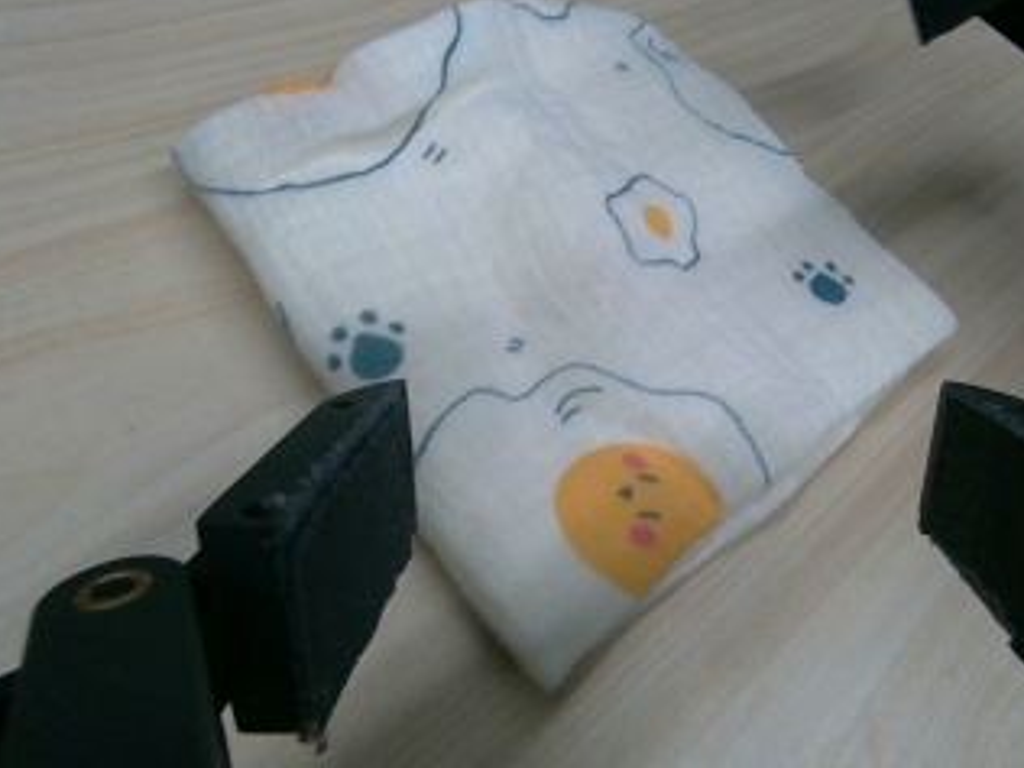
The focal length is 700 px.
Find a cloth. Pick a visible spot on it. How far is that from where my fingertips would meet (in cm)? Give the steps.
Where the fingertips would meet: pixel (673, 419), depth ≈ 11.2 cm
Cloth: pixel (529, 225), depth ≈ 16.5 cm
Ahead = object depth - fingertip depth = 16.5 - 11.2 = 5.3 cm
Right of the fingertips ≈ -2.9 cm
Down from the fingertips ≈ -4.3 cm
Distance = √(ahead² + right² + down²) = √(5.3² + (-2.9)² + (-4.3)²) = 7.4 cm
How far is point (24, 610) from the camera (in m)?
0.114
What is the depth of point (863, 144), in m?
0.257
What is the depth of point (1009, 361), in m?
0.217
